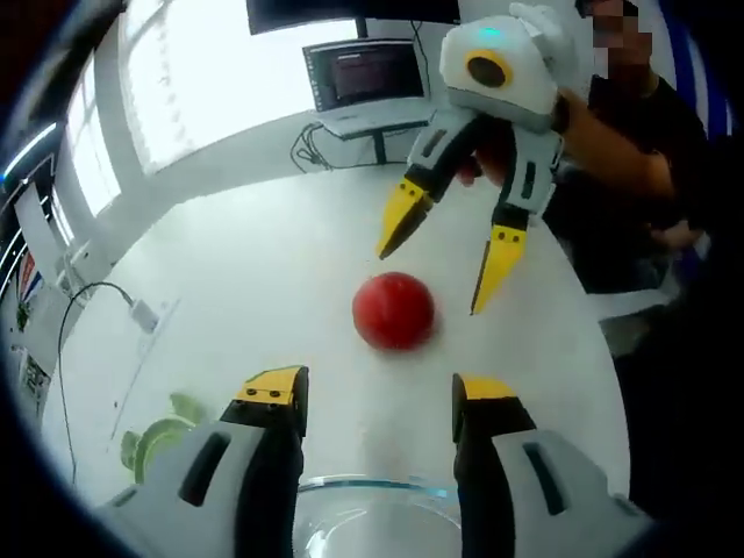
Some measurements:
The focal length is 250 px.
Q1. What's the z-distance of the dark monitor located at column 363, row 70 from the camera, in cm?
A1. 55.2

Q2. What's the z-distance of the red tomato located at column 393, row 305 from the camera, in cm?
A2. 18.9

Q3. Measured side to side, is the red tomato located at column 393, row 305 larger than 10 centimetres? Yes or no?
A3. No.

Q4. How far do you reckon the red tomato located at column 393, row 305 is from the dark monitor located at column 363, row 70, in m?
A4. 0.724

